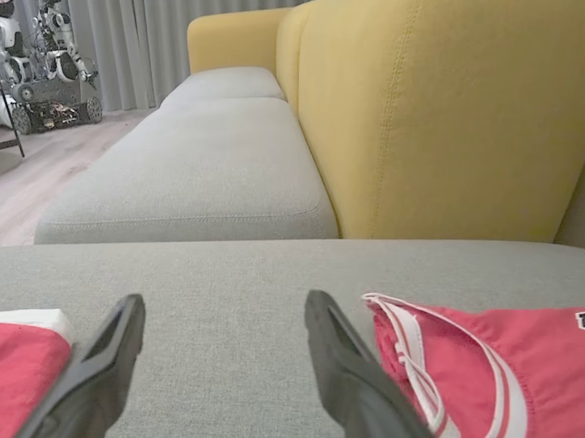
1. quick q: point (103,250) under 100 centimetres from the cam? (yes/no)
yes
2. Could you estimate how far point (71,135) is from the camera? Round it. Say it as you would aloud.
two hundred eighty-seven centimetres
3. Which is further into the scene, point (495,290) or point (515,52)?
point (515,52)
4. distance from camera to point (254,42)? Round it. Say it as you would aloud.
two hundred seventy-eight centimetres
